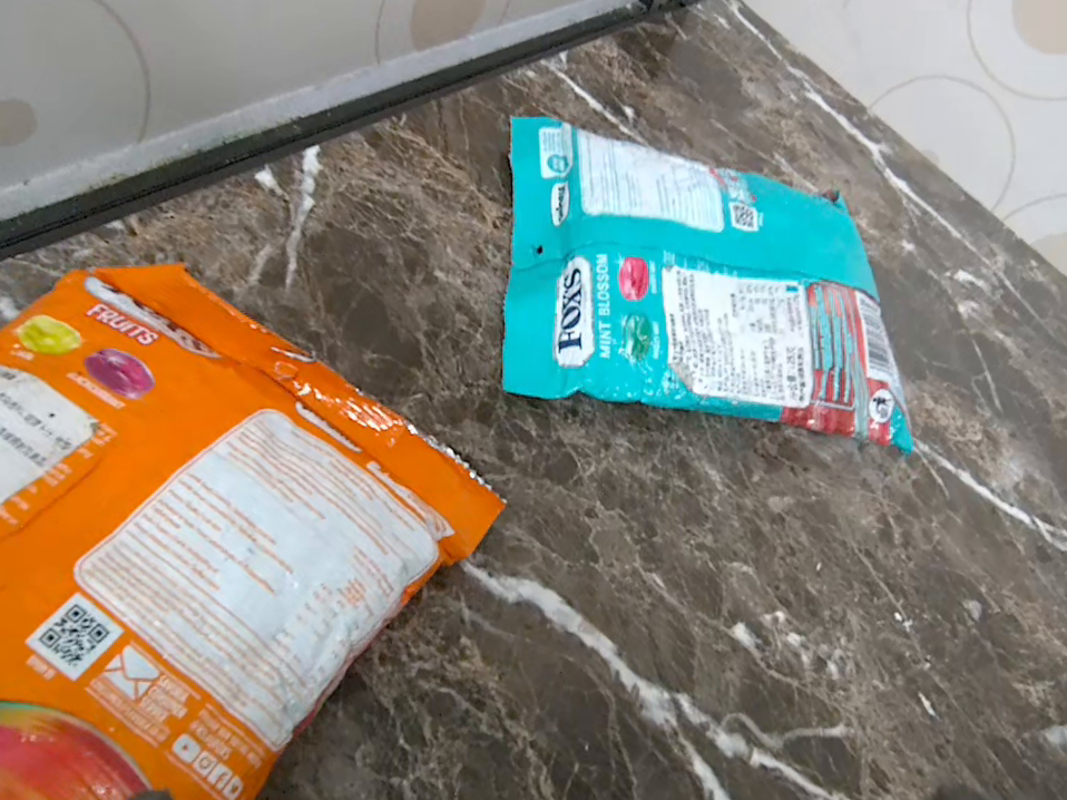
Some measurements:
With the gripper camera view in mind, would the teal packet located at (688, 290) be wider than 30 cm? no
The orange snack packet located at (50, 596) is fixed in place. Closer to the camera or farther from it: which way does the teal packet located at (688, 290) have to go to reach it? closer
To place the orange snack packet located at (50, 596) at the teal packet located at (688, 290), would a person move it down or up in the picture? up
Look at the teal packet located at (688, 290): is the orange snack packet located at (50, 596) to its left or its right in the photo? left
